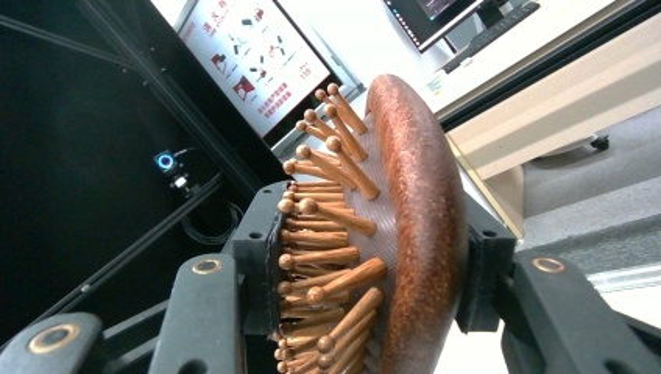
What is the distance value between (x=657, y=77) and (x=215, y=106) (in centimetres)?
149.8

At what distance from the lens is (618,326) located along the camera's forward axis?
5.5 cm

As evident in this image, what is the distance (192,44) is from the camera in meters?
1.51

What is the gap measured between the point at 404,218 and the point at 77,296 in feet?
4.32

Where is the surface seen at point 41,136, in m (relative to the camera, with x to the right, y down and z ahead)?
(-0.975, -0.175, 1.138)

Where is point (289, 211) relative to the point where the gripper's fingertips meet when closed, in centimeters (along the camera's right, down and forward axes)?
(-2.0, -0.2, -2.1)

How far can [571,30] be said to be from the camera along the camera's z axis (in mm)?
844

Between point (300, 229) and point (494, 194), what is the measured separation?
1493mm

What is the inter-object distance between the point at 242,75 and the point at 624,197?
159.7cm

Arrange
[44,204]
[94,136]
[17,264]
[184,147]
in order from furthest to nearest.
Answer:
1. [184,147]
2. [94,136]
3. [44,204]
4. [17,264]

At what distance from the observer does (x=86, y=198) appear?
118.0 centimetres

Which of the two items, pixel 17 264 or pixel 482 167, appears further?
pixel 482 167

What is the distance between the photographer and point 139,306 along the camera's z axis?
3.885 ft

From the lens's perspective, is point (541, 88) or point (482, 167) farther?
point (482, 167)

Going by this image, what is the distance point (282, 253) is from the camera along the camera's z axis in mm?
86

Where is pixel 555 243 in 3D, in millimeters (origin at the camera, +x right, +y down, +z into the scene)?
(874, 216, 1291)

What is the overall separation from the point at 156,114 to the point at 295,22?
70.0 cm

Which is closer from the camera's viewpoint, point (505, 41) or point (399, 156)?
point (399, 156)

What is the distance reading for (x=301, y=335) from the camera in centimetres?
8.3

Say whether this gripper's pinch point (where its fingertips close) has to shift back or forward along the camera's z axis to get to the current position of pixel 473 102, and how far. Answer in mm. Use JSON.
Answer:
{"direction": "forward", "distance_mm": 812}

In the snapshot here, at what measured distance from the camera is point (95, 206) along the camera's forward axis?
119.3 cm

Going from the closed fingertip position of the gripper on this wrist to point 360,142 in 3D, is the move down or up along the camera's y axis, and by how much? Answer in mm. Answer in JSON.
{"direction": "up", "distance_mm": 21}

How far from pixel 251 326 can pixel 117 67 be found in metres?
1.61

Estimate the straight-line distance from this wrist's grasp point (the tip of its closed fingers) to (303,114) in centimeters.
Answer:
144.7

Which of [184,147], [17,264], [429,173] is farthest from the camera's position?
[184,147]

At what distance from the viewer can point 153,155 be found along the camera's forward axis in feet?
4.54

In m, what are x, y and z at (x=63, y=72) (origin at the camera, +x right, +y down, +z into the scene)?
(-0.967, -0.420, 1.221)
